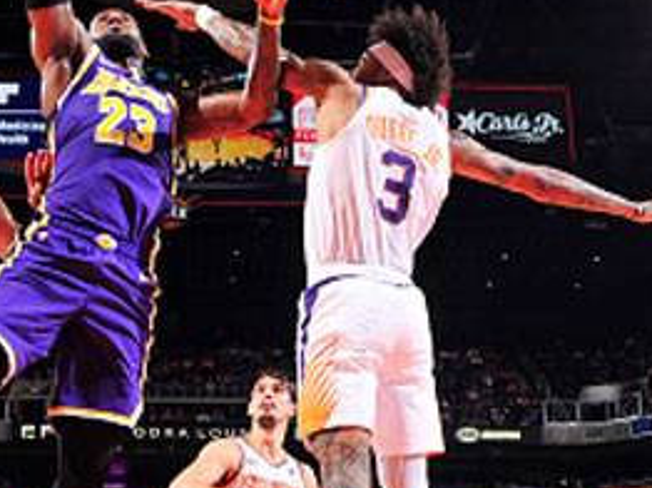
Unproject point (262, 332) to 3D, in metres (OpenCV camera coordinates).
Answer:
(-1.49, 2.08, 34.48)

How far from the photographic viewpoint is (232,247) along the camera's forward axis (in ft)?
100

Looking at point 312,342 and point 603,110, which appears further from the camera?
point 603,110

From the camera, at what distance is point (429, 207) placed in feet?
18.6

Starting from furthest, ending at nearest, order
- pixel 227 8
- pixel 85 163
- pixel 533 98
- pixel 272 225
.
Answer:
pixel 272 225
pixel 533 98
pixel 227 8
pixel 85 163

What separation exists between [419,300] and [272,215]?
2199 centimetres

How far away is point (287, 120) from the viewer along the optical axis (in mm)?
23302

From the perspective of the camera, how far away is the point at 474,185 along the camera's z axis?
91.6ft

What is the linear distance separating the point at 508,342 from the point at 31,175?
30.5 metres

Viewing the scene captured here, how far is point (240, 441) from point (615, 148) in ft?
67.8

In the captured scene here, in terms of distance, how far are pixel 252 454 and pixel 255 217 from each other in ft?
65.8

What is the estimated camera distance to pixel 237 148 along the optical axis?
74.8 ft

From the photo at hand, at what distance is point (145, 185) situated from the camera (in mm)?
5277

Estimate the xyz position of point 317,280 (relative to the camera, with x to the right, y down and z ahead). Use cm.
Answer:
(-3, 13, 541)

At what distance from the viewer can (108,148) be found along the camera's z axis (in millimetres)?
5201

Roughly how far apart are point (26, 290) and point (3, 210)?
1324mm

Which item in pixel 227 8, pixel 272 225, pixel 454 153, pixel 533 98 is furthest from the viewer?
pixel 272 225

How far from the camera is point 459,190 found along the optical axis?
27.9 m

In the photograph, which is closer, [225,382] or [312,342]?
[312,342]

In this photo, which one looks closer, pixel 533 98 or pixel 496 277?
pixel 533 98

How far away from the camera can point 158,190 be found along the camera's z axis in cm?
534

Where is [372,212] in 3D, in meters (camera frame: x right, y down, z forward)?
(0.17, -0.11, 5.46)

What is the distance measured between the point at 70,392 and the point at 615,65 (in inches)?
962
